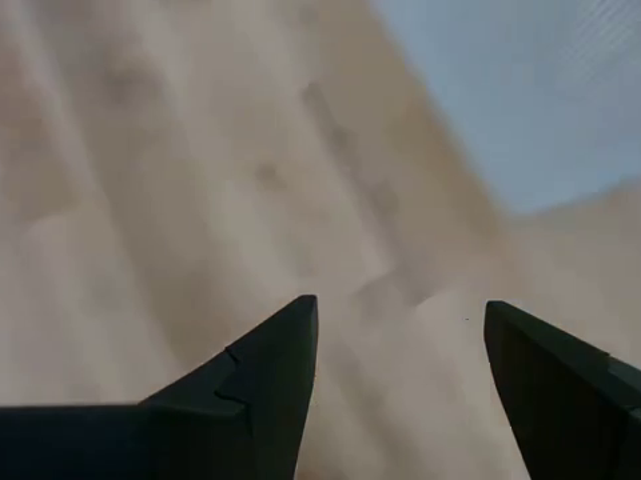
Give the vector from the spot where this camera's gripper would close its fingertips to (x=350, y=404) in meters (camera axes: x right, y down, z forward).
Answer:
(0.000, 0.098, 0.196)

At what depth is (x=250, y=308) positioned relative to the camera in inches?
12.45

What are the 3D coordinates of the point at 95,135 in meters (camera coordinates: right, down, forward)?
(-0.167, -0.079, 0.340)

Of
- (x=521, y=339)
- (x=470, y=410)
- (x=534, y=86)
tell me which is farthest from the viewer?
(x=470, y=410)

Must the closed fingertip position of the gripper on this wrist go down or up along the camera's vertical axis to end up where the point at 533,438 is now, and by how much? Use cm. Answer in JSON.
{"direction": "down", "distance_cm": 2.0}

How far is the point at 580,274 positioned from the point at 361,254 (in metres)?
0.181

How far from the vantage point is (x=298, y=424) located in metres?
0.087

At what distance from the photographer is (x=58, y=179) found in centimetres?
33.2

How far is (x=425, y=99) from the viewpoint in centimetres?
35.8

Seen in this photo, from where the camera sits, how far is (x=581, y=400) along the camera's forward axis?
64mm

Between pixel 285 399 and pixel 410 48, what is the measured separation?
34.1 centimetres

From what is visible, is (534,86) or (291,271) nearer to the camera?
(534,86)

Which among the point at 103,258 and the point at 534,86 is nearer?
the point at 534,86

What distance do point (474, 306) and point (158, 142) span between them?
0.273m

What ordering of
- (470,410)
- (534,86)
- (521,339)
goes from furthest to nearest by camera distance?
(470,410) → (534,86) → (521,339)

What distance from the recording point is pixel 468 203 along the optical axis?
340mm

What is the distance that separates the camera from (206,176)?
1.105ft

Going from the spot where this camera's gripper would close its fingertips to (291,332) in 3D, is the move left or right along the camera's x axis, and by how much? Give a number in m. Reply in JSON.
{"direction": "left", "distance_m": 0.027}

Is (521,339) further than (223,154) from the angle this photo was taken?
No

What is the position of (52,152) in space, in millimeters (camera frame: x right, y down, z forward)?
(-195, -64, 336)

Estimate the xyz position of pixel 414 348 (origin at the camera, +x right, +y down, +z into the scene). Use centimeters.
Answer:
(7.0, 8.1, 31.4)

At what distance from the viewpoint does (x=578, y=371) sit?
0.214 feet

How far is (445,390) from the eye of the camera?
0.307 m

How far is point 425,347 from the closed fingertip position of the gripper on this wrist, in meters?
0.223

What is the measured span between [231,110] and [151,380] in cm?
20.8

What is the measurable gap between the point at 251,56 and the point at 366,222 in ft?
0.547

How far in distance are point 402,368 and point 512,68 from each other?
21.8cm
